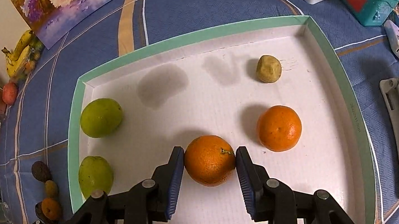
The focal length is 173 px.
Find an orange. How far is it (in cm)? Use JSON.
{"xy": [208, 160], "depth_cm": 11.0}
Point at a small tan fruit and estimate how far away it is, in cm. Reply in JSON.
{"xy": [268, 69], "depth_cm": 13.8}
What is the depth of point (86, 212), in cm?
5.1
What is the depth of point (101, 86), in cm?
19.3
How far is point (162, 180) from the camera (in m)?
0.08
